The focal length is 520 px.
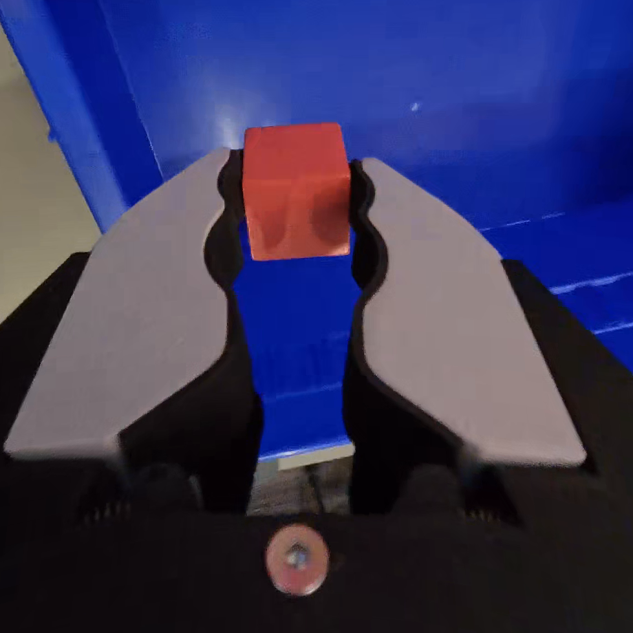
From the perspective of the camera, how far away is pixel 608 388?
0.076m

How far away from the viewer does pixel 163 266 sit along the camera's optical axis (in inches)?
3.46

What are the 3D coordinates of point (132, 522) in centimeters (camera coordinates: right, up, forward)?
(-1.9, -1.9, 5.7)

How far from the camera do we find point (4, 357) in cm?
7.4

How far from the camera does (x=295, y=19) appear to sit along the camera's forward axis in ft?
0.644

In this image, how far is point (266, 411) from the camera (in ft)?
0.844

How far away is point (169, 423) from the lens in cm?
7.0

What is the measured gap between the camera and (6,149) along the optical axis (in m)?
0.220

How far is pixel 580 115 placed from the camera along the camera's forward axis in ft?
0.842

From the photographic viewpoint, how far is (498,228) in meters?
0.305

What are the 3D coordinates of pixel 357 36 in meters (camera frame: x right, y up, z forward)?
(0.017, 0.123, 0.206)
